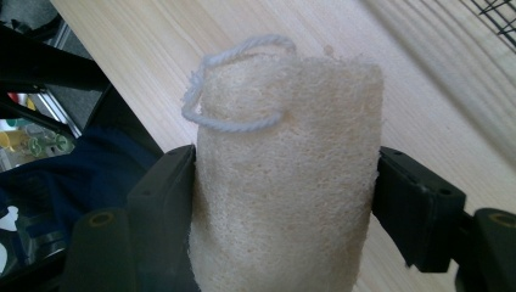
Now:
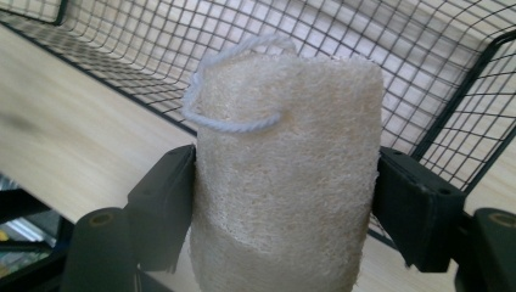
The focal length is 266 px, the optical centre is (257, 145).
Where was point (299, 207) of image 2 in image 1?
moved
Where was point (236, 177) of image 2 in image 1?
moved
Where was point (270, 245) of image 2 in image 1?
moved
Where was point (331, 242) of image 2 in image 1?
moved
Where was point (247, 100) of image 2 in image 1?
moved
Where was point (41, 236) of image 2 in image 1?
[66, 120]
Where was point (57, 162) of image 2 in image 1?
[134, 18]
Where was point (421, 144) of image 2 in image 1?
out of view
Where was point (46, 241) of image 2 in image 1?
[69, 126]
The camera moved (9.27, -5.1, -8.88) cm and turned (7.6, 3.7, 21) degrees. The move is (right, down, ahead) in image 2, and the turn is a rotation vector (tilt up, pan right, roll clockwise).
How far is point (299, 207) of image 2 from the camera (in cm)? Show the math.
Match in image 1: it moved, so can't triangulate
Depth by eye ≈ 7.3 cm
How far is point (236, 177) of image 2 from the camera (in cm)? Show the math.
Match in image 1: it moved, so can't triangulate
Depth by eye ≈ 7.4 cm
